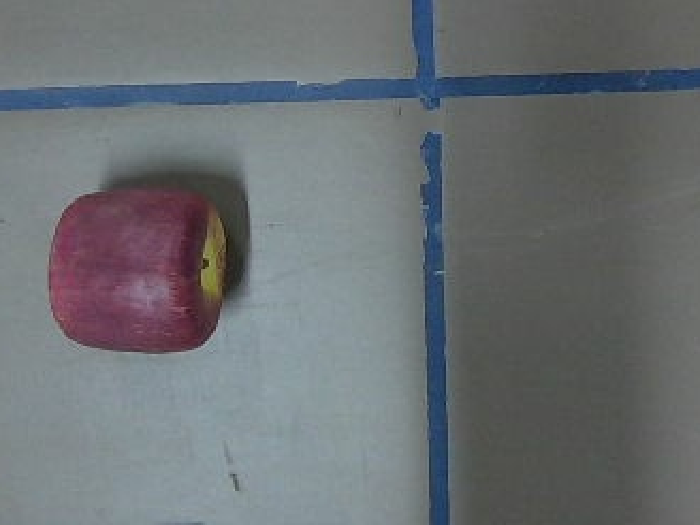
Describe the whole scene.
A single dark red apple, possibly a fake one, lies on its side on a plain grey surface, with its yellowish end facing right. Blue tape runs across the top and down the right of the middle, with a small gap just below where the strips cross. The right part of the surface looks darker, and there are a few small dark marks on the surface.
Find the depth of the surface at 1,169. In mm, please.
About 488 millimeters from the camera.
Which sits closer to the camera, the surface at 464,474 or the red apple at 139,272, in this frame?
The red apple at 139,272 is closest.
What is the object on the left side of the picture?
A red apple
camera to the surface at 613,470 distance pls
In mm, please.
It's about 501 millimeters away.
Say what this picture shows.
A red apple with a yellow end lies on a pale grey surface marked with strips of blue tape.
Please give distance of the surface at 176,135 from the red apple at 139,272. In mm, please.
About 78 millimeters, straight-line.
